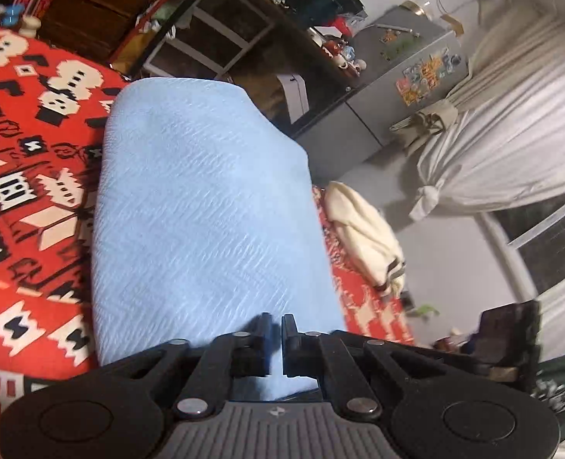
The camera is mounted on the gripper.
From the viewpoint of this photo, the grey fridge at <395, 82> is 1.34 m away.
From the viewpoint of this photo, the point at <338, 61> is 1.30 m away.
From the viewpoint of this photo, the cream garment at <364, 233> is 0.57 m away.
